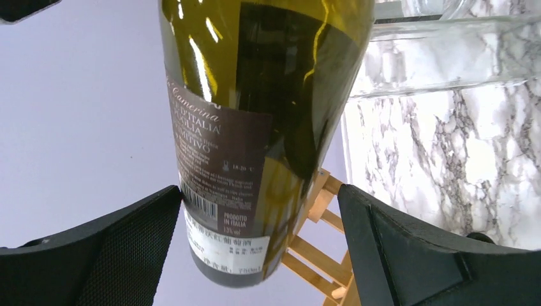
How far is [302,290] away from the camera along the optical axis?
69.6 centimetres

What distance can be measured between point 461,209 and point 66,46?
767 mm

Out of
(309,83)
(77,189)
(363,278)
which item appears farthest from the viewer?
(77,189)

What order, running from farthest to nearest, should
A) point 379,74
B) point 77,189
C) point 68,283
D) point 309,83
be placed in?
point 77,189, point 379,74, point 309,83, point 68,283

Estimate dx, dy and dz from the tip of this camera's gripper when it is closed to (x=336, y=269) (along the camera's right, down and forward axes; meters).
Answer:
(0.086, 0.121, 0.190)

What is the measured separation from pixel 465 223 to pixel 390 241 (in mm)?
343

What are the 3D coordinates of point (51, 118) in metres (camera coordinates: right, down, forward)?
(-0.461, -0.078, 0.569)

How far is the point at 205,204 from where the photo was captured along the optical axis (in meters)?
0.13

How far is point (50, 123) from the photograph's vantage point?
0.57m

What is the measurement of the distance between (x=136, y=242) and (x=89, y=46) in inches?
25.16

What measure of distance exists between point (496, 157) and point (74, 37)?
0.75m

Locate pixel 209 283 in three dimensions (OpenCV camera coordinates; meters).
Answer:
(-0.152, 0.303, 0.656)

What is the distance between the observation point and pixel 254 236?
0.471ft

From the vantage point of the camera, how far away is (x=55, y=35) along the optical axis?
22.17 inches

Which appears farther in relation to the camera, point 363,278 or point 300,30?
point 363,278

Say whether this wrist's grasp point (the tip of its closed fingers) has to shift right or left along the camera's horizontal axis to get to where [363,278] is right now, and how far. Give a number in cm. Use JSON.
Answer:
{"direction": "right", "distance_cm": 4.5}

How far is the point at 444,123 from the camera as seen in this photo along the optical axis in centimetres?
36.3

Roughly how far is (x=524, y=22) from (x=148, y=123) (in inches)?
24.37

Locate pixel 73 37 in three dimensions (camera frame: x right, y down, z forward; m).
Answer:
(-0.415, -0.247, 0.569)

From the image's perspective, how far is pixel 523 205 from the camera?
27.9 centimetres

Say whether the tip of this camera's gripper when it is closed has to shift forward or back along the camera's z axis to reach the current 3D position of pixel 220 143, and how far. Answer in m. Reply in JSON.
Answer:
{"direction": "back", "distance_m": 0.052}

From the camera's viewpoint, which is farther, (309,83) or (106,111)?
(106,111)

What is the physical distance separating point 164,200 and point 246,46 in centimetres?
8.3

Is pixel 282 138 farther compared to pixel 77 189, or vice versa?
pixel 77 189

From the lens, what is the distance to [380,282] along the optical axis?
0.10 meters

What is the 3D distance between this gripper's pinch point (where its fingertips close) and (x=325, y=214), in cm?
35.5

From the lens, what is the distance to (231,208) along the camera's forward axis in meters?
0.12
